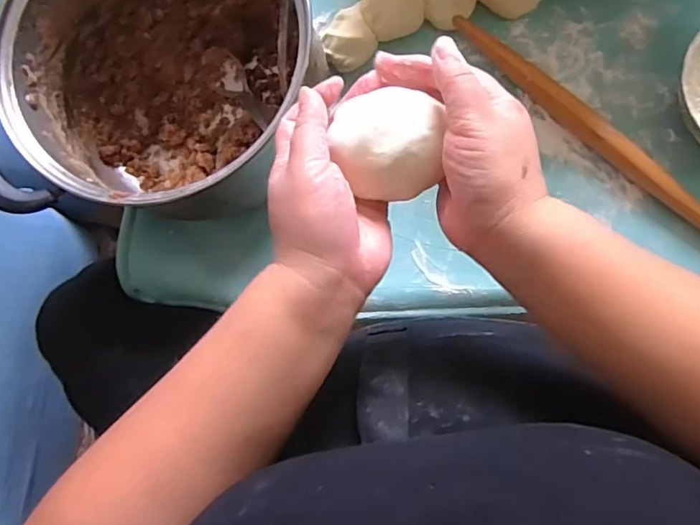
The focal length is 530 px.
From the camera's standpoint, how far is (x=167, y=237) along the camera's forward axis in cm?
53.5

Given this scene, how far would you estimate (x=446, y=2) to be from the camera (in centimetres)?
49.4

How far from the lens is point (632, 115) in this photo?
49.3 centimetres

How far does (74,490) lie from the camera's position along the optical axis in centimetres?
28.3

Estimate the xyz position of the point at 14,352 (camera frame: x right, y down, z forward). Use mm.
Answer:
(-390, 103, 641)

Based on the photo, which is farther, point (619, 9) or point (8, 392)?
point (8, 392)

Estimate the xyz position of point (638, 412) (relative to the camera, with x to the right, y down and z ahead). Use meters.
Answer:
(0.161, 0.083, 0.295)

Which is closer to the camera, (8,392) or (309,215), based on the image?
(309,215)

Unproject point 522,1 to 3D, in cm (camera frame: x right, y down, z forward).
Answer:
(16.9, -25.7, 49.8)

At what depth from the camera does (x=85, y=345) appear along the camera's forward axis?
1.937 feet

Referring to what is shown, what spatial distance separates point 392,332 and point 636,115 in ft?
1.053

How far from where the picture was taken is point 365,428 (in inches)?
12.28

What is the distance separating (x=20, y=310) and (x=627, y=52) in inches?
28.29

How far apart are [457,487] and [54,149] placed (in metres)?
0.417

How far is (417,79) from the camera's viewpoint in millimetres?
307

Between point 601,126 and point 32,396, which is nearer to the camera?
point 601,126

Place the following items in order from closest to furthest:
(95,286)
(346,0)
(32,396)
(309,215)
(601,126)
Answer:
(309,215) < (601,126) < (346,0) < (95,286) < (32,396)

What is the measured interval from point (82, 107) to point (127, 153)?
60 mm

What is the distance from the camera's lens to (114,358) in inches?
23.98

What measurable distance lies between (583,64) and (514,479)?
437 mm

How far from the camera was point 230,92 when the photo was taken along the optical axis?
0.541 m

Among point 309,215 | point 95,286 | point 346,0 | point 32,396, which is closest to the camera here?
point 309,215

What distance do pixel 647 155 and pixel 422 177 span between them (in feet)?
1.006
